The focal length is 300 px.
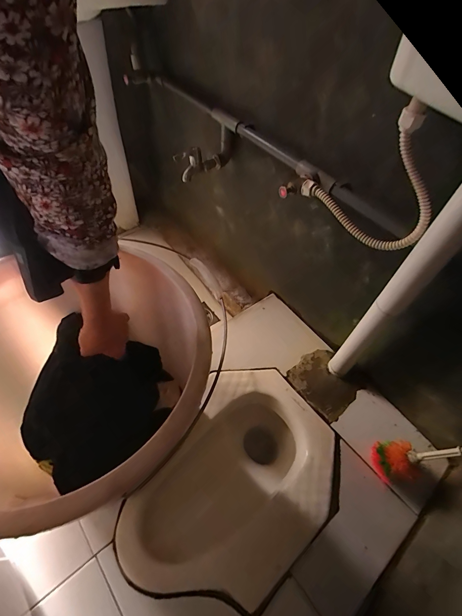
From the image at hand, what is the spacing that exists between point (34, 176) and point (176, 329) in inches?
11.34

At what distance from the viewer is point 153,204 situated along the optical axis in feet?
3.97

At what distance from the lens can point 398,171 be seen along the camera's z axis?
437 millimetres

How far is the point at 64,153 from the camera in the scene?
250 mm

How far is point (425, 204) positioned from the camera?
1.362 ft

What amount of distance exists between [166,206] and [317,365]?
832 mm

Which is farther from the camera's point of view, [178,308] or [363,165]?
[363,165]

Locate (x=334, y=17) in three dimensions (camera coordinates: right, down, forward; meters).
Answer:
(0.148, -0.416, 0.433)

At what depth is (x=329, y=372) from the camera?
2.480ft

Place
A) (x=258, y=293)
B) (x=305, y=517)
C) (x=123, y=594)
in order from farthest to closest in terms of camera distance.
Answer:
(x=258, y=293)
(x=305, y=517)
(x=123, y=594)

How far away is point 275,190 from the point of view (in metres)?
0.72

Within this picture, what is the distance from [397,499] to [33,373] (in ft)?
2.42

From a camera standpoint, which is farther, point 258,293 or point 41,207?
point 258,293

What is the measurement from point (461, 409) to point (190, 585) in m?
0.59

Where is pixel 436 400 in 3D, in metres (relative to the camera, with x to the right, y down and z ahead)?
(0.420, 0.190, 0.621)

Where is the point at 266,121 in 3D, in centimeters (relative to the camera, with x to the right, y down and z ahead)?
(7.3, -38.2, 61.9)

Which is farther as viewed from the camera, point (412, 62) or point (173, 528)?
point (173, 528)

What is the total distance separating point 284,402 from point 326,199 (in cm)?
44.7

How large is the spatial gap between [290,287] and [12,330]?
25.51 inches

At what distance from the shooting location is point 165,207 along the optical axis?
118.9 cm

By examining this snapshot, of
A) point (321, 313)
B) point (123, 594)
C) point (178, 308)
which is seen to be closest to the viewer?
point (178, 308)

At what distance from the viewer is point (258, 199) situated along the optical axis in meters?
0.80

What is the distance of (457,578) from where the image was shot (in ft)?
1.37
